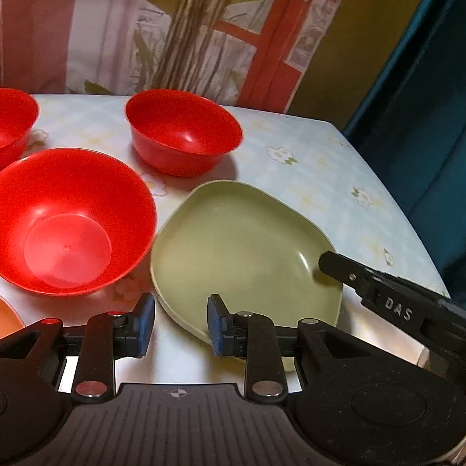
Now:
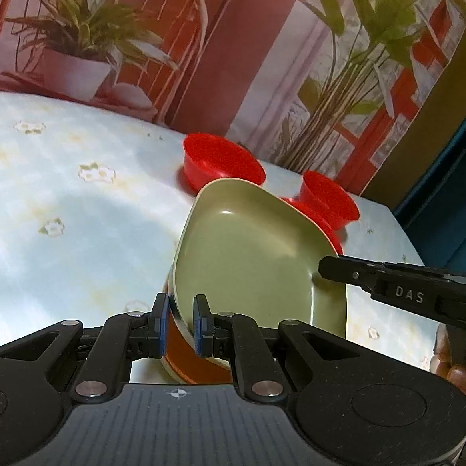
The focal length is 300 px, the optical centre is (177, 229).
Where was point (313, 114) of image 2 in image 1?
[175, 16]
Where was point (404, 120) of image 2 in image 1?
[325, 1]
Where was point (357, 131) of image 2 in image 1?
[252, 26]
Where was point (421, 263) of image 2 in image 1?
[386, 195]
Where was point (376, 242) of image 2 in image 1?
[302, 175]
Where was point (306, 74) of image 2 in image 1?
out of view
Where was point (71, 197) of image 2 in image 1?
out of view
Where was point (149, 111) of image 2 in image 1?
out of view
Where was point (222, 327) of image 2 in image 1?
on the gripper
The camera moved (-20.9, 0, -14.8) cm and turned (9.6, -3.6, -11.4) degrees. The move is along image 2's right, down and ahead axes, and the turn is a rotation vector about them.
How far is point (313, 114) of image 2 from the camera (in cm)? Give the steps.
Same point in image 1: (175, 16)
Lens distortion: too large to triangulate
Depth by eye ≈ 55.2 cm
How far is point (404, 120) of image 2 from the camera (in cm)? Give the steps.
Same point in image 1: (325, 1)
Lens distortion: too large to triangulate
Depth by eye ≈ 52.2 cm
